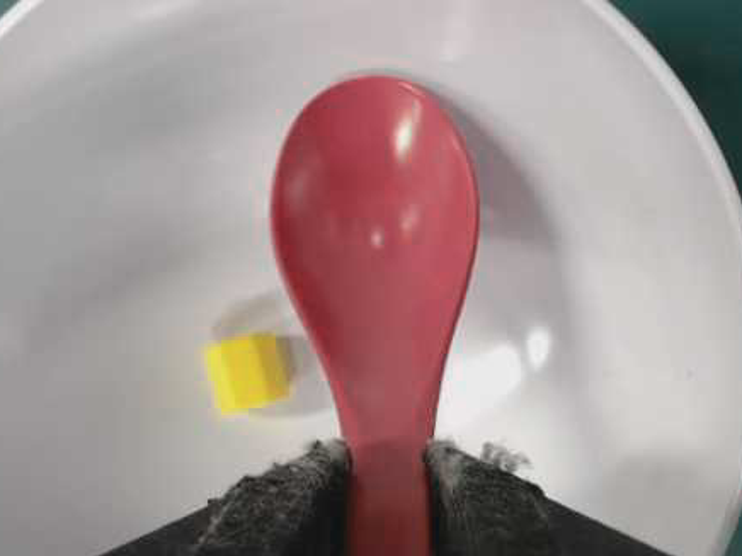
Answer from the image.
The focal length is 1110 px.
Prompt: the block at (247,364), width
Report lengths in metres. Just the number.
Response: 0.017

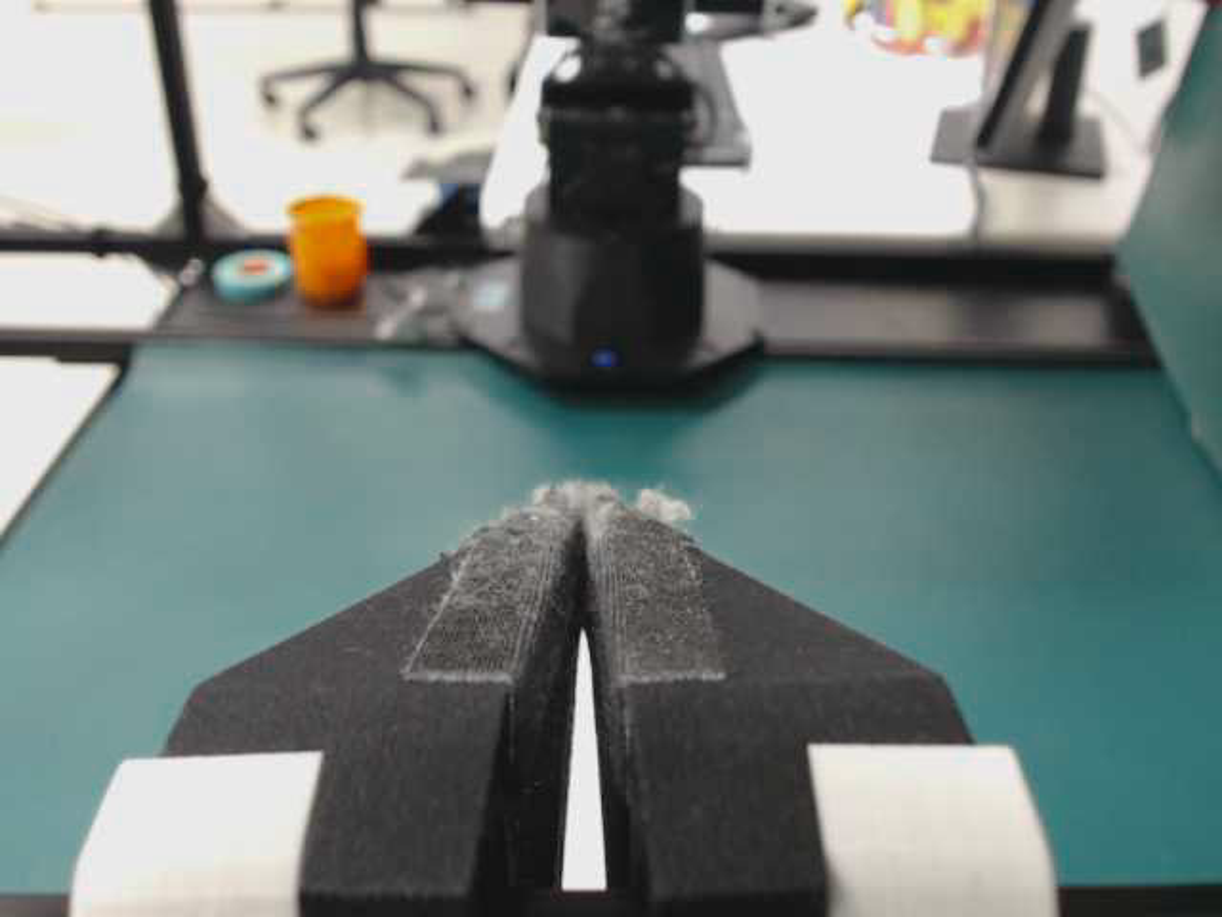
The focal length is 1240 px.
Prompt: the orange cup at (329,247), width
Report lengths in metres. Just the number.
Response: 0.055

